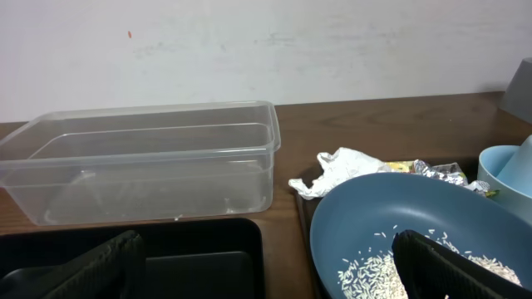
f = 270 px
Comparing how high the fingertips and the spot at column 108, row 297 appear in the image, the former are higher.
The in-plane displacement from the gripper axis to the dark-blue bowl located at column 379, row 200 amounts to 13 cm to the right and 12 cm down.
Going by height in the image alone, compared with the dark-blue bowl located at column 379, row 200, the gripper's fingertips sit lower.
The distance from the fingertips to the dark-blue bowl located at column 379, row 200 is 25 cm.
